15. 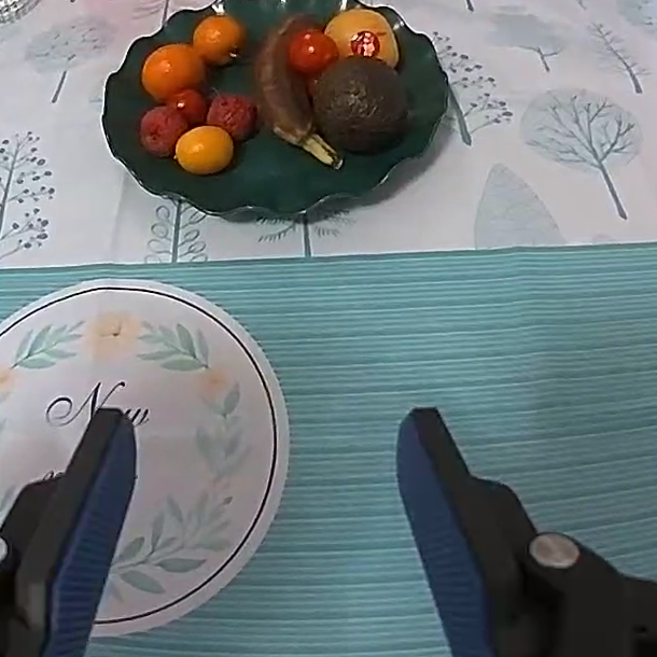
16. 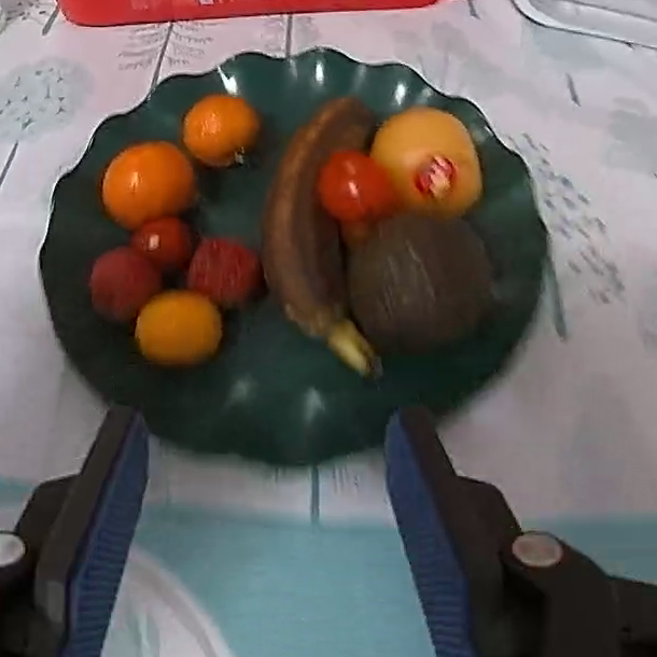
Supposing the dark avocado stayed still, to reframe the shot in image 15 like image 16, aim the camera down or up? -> Up.
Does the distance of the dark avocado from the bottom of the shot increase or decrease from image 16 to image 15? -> Increase.
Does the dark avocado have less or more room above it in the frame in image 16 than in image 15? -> More.
